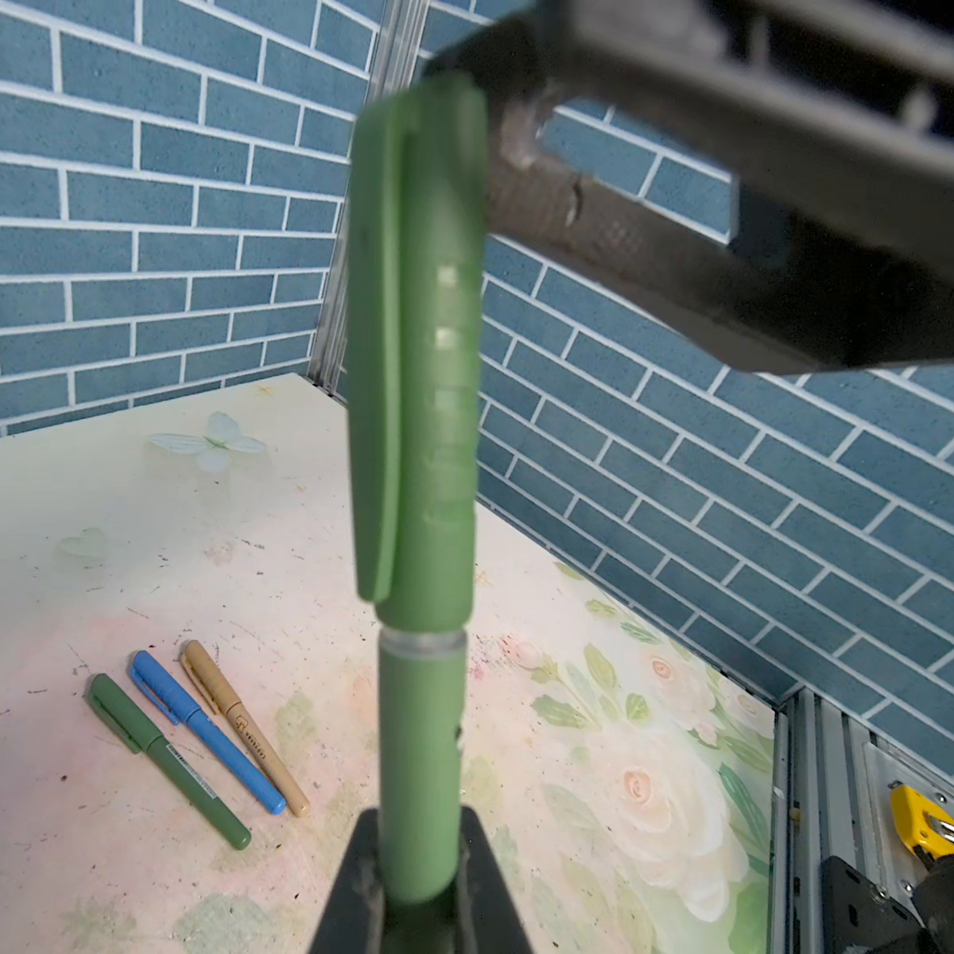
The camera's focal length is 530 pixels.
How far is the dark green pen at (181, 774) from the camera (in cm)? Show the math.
Actual size ~ 13.4 cm
Edges: (90, 683), (249, 842)
Size in pixels = sqrt((249 - 90)**2 + (842 - 683)**2) = 225 px
Depth = focal length * actual size / size in pixels = 530 * 13.4 / 225 = 31.6 cm
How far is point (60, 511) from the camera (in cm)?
43.1
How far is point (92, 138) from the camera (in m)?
0.41
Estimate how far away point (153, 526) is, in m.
0.45
